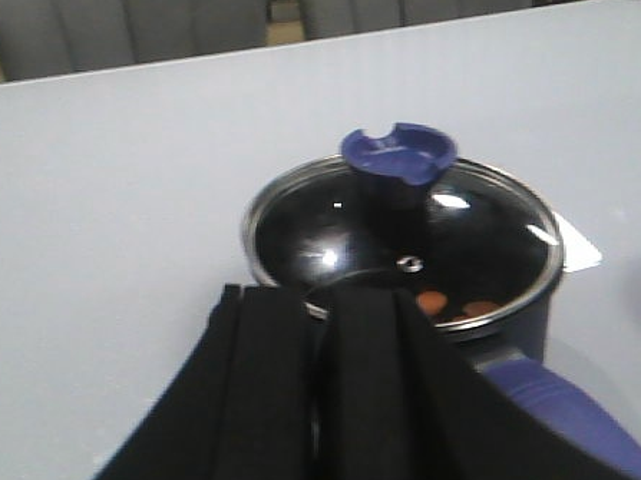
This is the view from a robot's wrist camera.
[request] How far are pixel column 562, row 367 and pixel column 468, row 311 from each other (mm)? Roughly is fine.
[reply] 119
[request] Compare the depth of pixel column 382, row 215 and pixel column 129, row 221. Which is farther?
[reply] pixel column 129, row 221
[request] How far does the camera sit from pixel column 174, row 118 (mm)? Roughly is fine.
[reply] 735
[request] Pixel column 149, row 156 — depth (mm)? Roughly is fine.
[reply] 663
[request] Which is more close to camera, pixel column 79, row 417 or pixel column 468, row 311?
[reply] pixel column 468, row 311
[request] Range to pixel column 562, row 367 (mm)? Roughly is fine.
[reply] 411
